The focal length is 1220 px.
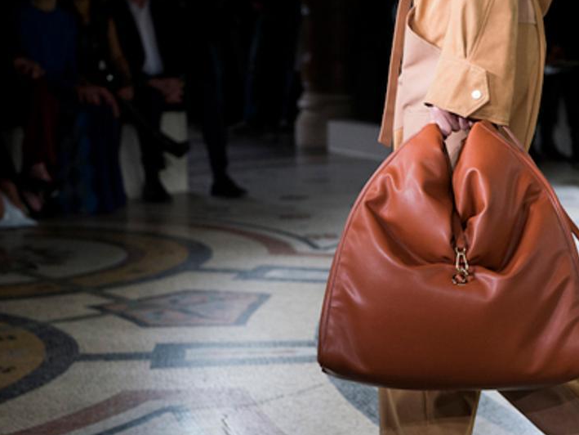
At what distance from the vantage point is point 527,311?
1766mm

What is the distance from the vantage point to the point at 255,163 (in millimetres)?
9307

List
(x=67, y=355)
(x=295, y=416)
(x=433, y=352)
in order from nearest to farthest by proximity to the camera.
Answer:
(x=433, y=352)
(x=295, y=416)
(x=67, y=355)

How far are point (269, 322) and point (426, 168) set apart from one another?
2203 mm

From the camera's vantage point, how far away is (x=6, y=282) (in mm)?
4733

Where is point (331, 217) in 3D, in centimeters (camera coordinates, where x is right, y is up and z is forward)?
(22, 0, 634)

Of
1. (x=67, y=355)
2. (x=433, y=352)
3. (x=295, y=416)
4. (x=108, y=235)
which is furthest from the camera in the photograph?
(x=108, y=235)

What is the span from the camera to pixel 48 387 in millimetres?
3261

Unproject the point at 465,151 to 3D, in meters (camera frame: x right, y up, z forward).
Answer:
(0.27, 0.10, 1.83)

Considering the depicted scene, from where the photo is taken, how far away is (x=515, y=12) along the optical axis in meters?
1.94

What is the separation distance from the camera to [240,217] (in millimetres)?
6426

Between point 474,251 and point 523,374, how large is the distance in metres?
0.19

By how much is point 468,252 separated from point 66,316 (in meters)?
2.57

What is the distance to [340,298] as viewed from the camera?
1.84 metres

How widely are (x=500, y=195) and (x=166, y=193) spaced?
5.52 meters

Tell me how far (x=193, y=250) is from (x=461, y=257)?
3700 mm

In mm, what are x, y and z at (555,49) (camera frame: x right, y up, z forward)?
(1881, 1186, 8608)

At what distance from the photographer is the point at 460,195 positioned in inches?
70.5

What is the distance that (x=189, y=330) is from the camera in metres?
3.88

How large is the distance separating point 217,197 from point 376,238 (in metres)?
5.53

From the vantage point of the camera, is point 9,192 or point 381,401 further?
point 9,192

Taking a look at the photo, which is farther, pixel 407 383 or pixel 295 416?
pixel 295 416

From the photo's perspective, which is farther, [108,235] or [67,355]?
[108,235]
